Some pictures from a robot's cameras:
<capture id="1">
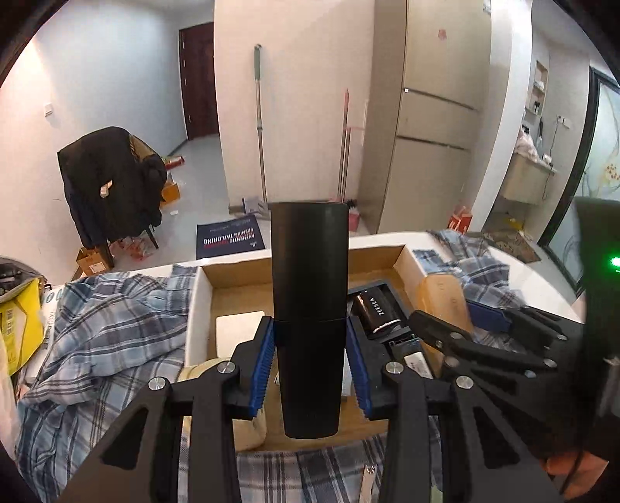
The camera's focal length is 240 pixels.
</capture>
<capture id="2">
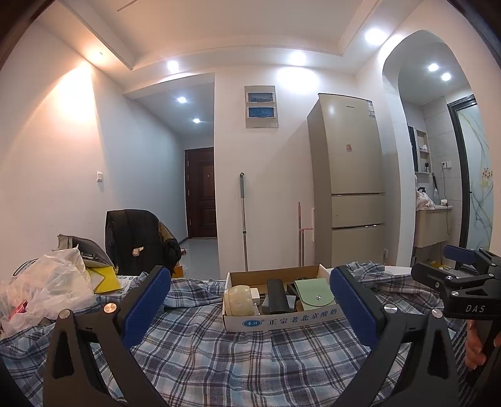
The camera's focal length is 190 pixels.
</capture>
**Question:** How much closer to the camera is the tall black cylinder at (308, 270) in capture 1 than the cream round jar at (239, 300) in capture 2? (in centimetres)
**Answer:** 19.7 cm.

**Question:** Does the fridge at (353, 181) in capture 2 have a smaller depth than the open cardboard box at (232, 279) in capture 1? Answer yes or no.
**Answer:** No.

